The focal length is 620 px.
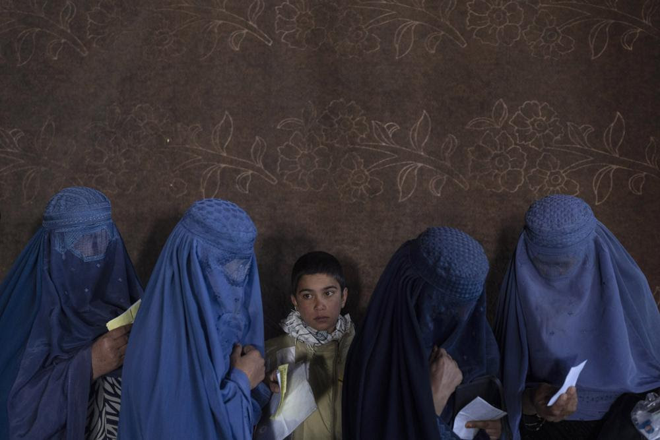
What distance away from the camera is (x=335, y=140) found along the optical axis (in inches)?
124

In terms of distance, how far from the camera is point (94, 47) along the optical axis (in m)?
3.17

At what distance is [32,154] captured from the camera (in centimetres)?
314

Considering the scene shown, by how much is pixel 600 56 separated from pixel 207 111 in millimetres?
2034

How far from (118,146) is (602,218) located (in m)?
2.47

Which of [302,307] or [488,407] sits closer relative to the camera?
[488,407]

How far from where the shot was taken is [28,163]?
314 cm

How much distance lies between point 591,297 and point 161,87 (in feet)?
7.37

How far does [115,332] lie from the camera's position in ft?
7.47

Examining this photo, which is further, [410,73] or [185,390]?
[410,73]

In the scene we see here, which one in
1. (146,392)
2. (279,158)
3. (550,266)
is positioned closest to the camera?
(146,392)

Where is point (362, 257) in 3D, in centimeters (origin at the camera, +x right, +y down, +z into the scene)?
(16, 19, 312)

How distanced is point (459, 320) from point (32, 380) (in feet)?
5.14

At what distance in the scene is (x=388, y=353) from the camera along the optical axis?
2248 millimetres

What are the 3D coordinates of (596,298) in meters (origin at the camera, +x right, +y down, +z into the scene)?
(1.06, 0.31, 2.47)

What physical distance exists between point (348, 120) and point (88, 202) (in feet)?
4.37

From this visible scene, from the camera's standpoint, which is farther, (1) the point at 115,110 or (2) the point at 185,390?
(1) the point at 115,110

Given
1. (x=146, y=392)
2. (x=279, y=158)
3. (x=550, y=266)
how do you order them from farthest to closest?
(x=279, y=158) → (x=550, y=266) → (x=146, y=392)

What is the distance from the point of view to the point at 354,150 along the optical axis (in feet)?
10.3

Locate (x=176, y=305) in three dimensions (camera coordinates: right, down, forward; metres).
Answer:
(-0.52, 0.29, 2.10)

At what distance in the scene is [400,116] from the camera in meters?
3.15

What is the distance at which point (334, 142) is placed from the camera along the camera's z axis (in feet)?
10.3

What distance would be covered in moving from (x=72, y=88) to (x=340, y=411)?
6.85 ft
